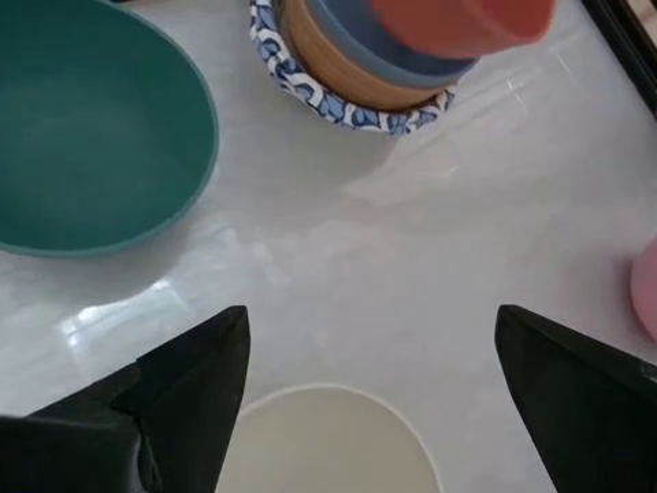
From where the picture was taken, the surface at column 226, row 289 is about 31.3 centimeters away.
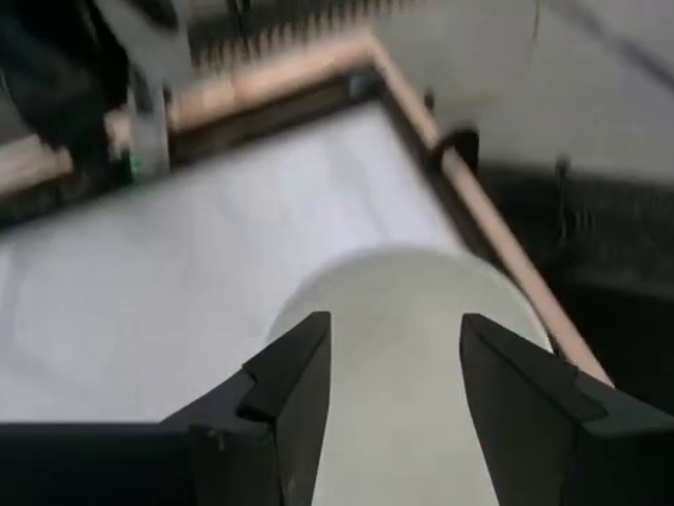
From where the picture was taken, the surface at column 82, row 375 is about 45.7 centimeters away.
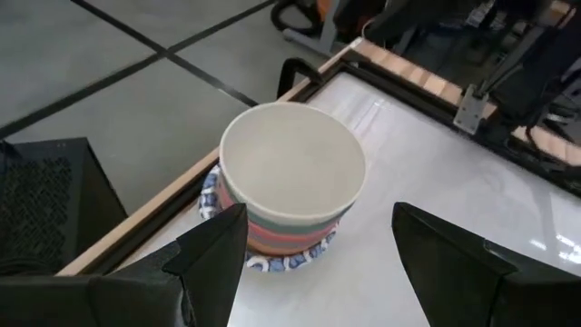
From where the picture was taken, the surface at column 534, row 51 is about 49.2 centimeters away.
